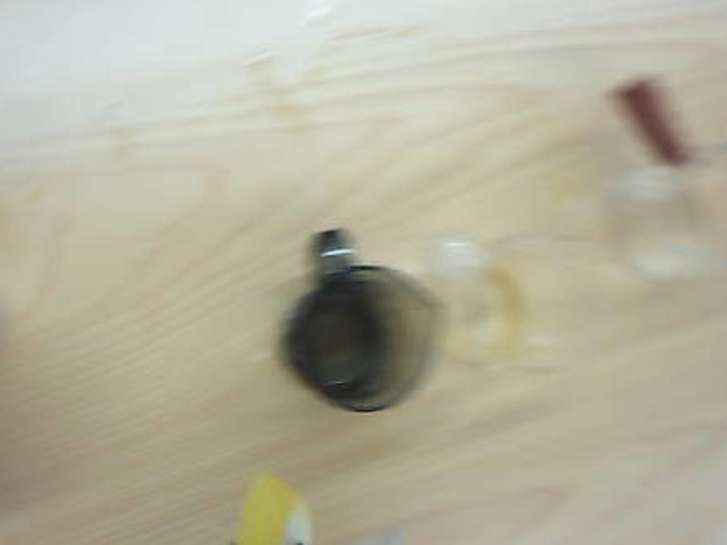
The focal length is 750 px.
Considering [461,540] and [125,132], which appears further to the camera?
[461,540]

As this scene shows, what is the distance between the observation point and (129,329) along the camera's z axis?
0.338 metres

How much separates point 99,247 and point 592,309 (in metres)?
0.249

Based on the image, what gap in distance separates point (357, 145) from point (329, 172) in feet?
0.066

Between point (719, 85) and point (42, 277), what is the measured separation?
37.1 centimetres

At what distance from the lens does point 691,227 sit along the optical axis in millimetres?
421

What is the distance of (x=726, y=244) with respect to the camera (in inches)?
16.79

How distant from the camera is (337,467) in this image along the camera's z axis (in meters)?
0.358

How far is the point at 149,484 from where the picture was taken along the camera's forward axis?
0.335m

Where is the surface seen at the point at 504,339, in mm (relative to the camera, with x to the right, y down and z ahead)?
(71, 34, 386)

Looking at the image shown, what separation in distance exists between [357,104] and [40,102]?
147mm

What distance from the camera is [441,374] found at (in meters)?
0.376

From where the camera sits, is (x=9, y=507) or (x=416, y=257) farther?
(x=416, y=257)

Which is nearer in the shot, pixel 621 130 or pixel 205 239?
pixel 205 239

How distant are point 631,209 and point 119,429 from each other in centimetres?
28.3

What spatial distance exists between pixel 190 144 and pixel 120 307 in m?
0.082

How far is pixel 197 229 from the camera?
1.146ft

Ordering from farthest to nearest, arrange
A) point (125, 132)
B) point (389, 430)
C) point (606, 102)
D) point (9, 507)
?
point (606, 102), point (389, 430), point (125, 132), point (9, 507)

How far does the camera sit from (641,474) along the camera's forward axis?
1.315ft

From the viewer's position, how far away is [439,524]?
36.9 cm

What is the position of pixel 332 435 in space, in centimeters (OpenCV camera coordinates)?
(-1.5, 7.8, 35.9)

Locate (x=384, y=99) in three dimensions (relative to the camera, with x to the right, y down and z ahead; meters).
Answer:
(0.010, -0.087, 0.379)

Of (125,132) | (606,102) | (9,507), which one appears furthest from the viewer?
(606,102)
